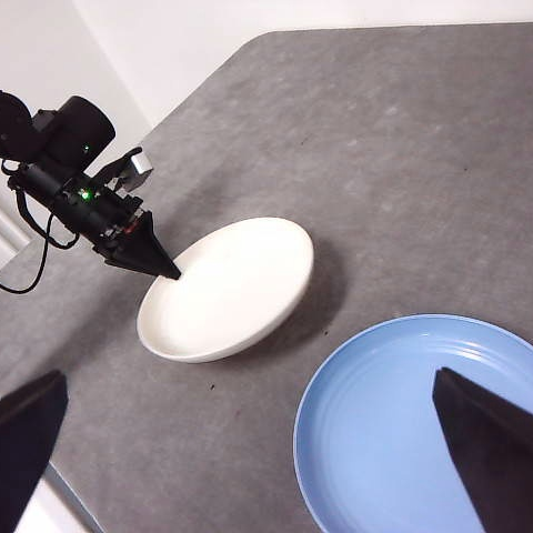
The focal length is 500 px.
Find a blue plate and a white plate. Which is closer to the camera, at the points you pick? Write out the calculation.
Blue plate: at (375, 471), depth ~ 37.0 cm
White plate: at (244, 278), depth ~ 52.8 cm
Comparison: 37.0 < 52.8
Answer: blue plate
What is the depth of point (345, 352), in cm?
42.3
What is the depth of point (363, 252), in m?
0.51
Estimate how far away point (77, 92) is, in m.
1.38
